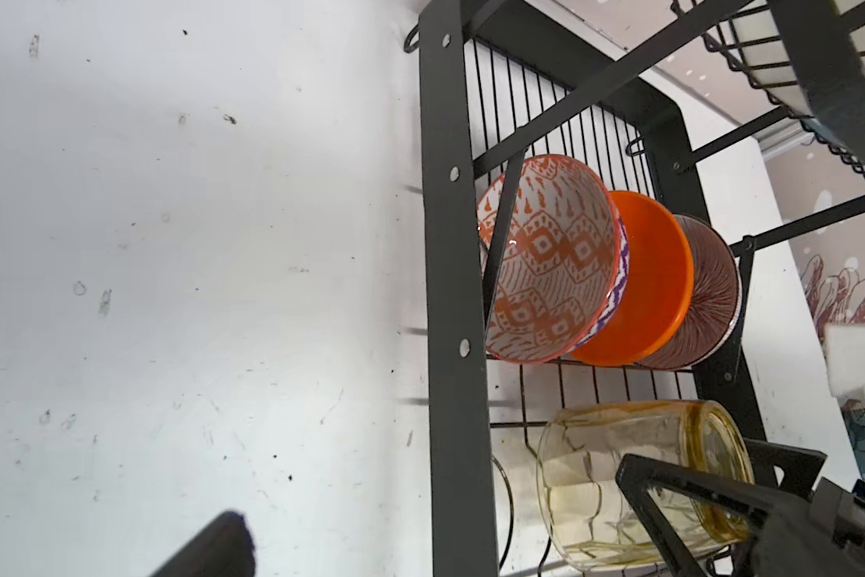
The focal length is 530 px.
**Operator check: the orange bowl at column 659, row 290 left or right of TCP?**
right

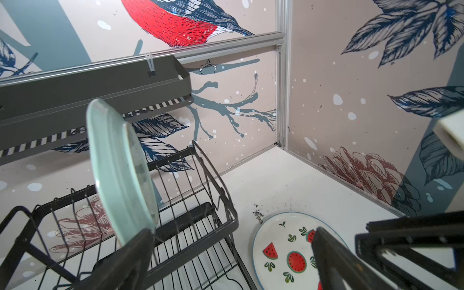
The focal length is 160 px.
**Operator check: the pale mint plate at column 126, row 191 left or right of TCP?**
left

